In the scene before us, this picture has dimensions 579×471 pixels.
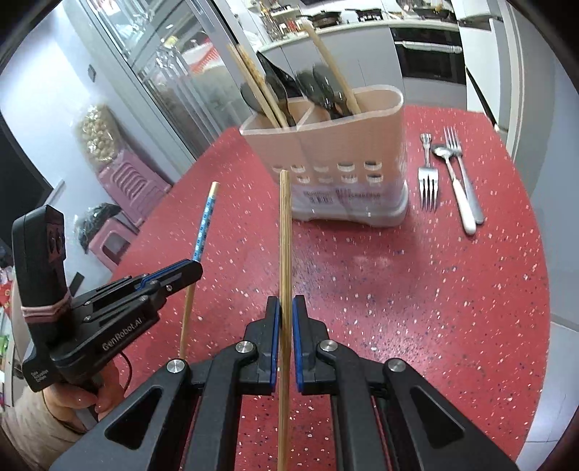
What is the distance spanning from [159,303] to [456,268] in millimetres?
256

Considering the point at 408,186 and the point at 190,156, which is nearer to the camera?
the point at 408,186

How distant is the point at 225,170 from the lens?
471 millimetres

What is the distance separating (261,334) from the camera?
0.091 m

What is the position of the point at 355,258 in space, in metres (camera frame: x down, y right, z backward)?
(0.012, 0.076, -0.227)

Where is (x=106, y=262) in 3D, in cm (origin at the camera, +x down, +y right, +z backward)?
(10.7, -125.8, -121.3)

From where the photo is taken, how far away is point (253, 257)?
11.19 inches

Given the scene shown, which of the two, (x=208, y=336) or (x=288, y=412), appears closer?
(x=288, y=412)

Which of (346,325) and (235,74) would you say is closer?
(346,325)

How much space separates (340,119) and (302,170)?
7.2cm

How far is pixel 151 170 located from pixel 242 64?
142.0cm

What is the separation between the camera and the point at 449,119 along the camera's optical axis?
300mm

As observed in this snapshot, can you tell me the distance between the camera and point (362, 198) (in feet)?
0.697

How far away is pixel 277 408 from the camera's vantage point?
0.166m

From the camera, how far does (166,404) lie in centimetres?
4.7

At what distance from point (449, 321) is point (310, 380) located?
16.3 cm

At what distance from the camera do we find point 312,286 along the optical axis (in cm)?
22.9
